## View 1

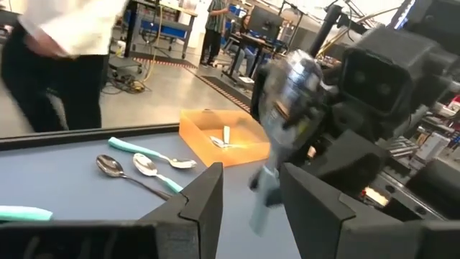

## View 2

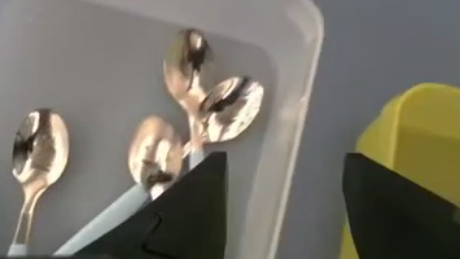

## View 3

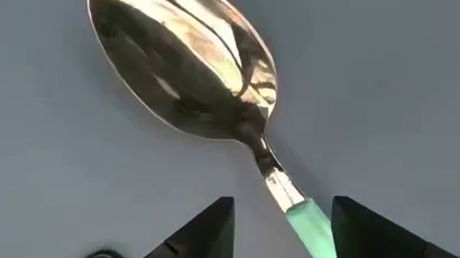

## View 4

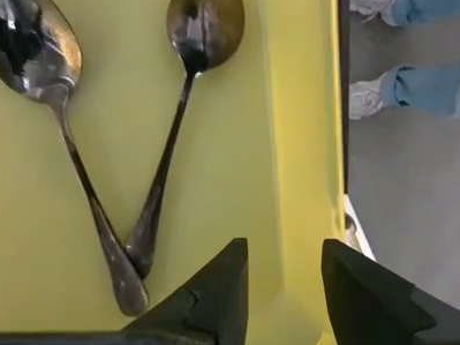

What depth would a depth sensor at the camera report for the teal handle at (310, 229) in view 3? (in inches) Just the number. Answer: 5.1
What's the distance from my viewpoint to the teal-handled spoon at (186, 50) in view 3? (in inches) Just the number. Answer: 4.3
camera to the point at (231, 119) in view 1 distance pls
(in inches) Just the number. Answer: 30.4
